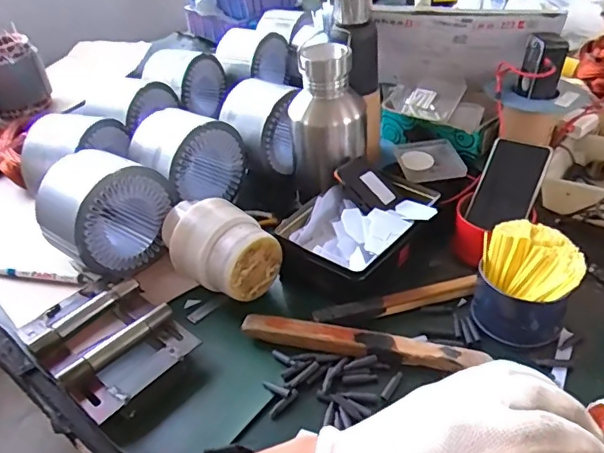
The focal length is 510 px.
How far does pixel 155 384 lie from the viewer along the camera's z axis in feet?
1.826

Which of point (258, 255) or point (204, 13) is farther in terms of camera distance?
point (204, 13)

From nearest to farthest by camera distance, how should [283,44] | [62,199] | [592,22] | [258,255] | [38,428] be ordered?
[258,255] < [62,199] < [283,44] < [592,22] < [38,428]

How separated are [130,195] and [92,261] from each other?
102 millimetres

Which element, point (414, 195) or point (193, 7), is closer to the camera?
point (414, 195)

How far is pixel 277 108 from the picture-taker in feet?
2.741

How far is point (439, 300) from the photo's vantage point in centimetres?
63.9

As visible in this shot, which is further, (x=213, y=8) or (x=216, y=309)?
(x=213, y=8)

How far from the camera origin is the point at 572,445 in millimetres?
256

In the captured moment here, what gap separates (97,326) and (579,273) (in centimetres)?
54.8

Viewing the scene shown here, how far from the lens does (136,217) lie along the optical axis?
714 mm

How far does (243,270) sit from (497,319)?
0.299m

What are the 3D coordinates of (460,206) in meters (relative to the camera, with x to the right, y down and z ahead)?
(0.223, -0.028, 0.720)

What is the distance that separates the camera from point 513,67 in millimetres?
811

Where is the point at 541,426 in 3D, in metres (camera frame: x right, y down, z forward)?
(0.120, 0.101, 0.257)

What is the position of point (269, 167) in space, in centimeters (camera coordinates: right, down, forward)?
(-5.4, -9.7, 85.0)

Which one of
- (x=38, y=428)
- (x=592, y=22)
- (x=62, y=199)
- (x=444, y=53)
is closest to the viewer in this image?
(x=62, y=199)

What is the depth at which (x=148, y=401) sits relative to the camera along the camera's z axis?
555 millimetres

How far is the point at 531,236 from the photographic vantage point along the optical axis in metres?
0.578

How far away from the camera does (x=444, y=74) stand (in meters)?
0.918

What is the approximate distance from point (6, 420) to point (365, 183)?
138.8 cm

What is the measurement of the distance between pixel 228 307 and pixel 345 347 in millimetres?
178

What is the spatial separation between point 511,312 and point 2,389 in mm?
1542
